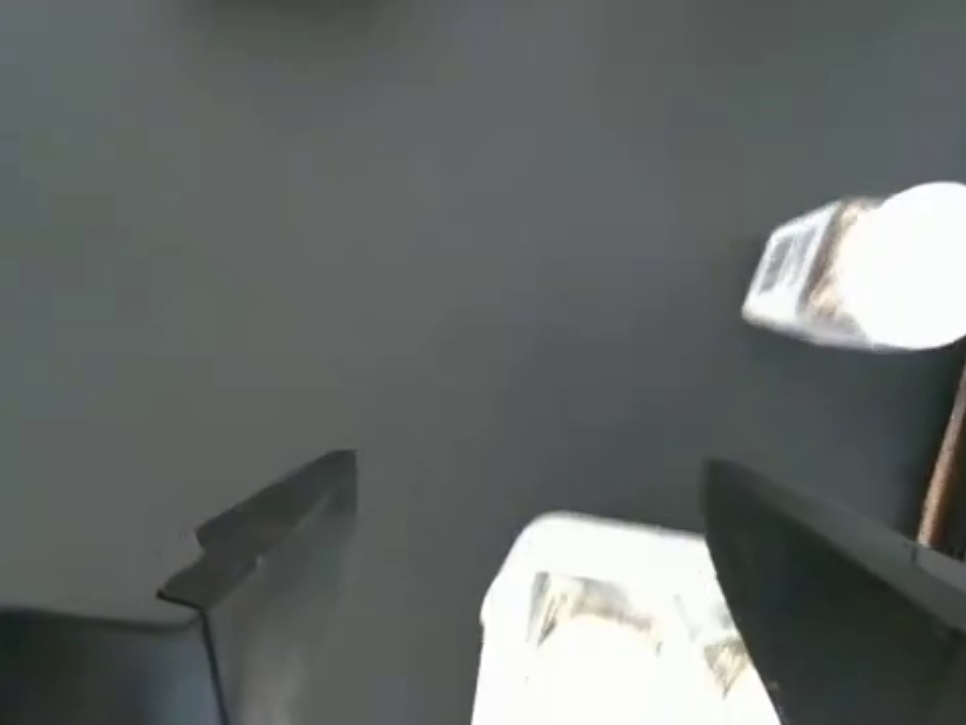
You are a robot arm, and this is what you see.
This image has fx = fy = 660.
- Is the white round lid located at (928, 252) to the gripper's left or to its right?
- Right.
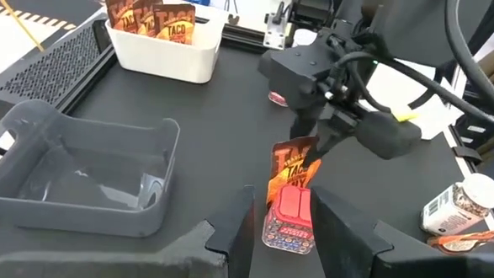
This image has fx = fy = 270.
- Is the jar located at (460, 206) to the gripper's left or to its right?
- Right.
